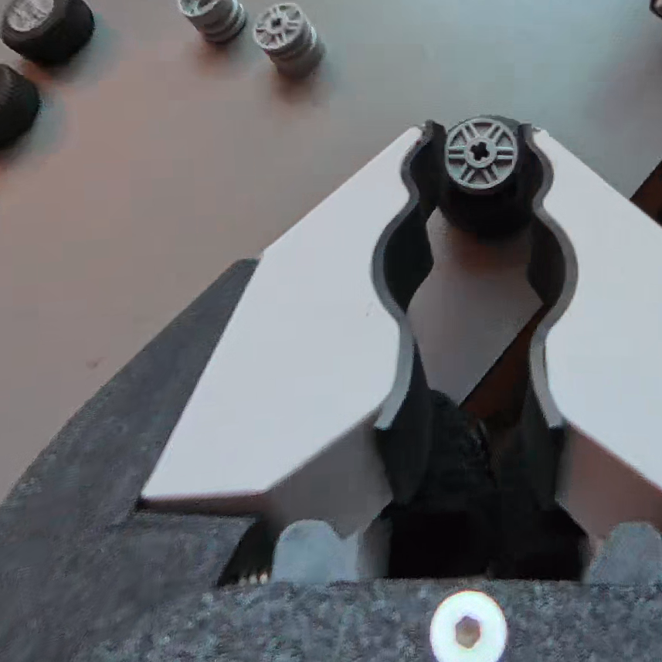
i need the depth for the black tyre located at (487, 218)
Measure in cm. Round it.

15 centimeters

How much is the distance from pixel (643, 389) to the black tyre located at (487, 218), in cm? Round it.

8 centimeters

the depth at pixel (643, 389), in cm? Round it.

7 centimeters

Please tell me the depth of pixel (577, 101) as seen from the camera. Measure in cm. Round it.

15 centimeters

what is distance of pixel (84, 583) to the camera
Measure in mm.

69 millimeters

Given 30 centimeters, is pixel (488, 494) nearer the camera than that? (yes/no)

Yes

